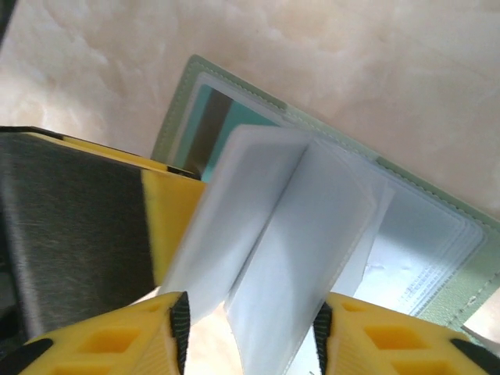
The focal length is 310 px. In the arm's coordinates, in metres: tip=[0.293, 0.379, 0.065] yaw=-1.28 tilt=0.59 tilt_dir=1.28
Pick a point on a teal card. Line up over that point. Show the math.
Teal card: at (207, 125)
Going straight down, the gripper lands at: (309, 252)
Offset right in the picture ≈ -0.054 m
Offset up in the picture ≈ 0.059 m
Picture right, in the arm's axes = (cos(yaw), sin(yaw)) = (cos(-1.28), sin(-1.28)) = (0.287, -0.958)
Picture up, in the arm's axes = (-sin(yaw), cos(yaw)) = (0.958, 0.287)
Move = offset right × picture right + offset up × picture up = -0.054 × (0.287, -0.958) + 0.059 × (0.958, 0.287) = (0.041, 0.069) m
Goal = tip + move = (0.293, 0.379) + (0.041, 0.069) = (0.334, 0.448) m
Distance to move = √(0.041² + 0.069²) = 0.080 m
Lined up already (within 0.02 m)? 0.080 ≥ 0.02, so no
